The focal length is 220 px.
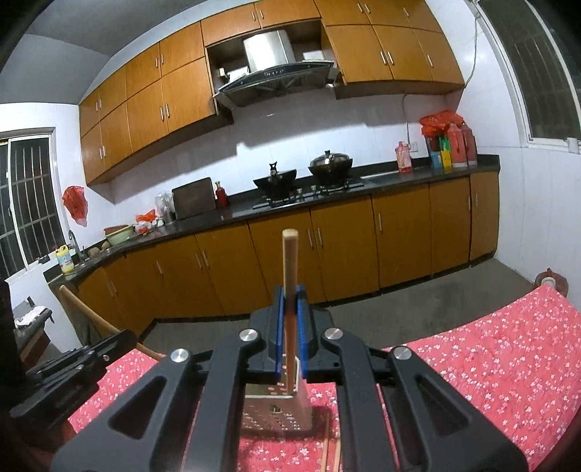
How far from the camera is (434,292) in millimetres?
1288

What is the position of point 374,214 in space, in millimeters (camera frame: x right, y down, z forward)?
(514, -135, 1281)

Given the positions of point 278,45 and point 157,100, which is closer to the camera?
point 278,45

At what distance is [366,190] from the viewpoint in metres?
1.240

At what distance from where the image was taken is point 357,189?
50.26 inches

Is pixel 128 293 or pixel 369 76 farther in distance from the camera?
pixel 128 293

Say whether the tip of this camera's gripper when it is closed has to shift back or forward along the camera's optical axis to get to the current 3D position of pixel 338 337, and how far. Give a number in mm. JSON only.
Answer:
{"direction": "back", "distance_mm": 56}

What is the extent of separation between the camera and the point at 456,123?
4.084 feet

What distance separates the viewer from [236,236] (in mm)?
1366

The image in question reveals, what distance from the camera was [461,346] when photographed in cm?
28.5

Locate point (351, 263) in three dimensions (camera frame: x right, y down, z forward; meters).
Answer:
(0.394, 0.166, 1.387)

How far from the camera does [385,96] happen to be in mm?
1524

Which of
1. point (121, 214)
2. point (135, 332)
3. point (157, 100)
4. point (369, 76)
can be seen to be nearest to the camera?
point (369, 76)

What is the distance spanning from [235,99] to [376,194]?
4.015ft

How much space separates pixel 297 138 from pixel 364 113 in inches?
24.12

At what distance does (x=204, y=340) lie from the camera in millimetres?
1405

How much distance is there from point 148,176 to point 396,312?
244.0 cm

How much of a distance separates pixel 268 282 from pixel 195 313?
69.6cm

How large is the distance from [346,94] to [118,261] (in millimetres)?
2257

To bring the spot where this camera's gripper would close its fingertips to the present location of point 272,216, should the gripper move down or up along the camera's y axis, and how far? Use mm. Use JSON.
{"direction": "up", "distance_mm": 158}

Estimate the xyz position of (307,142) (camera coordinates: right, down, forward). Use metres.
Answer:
(0.144, -0.768, 1.699)

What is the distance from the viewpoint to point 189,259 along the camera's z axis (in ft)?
4.708

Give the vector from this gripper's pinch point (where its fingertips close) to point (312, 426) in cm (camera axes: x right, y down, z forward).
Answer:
(3.2, 24.1, 11.0)

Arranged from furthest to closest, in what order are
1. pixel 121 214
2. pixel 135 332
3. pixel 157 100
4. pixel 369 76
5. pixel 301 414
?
pixel 121 214
pixel 135 332
pixel 157 100
pixel 369 76
pixel 301 414

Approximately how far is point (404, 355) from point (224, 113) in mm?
1807

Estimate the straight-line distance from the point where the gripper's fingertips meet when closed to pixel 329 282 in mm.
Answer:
1363

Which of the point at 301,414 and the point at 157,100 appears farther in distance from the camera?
the point at 157,100
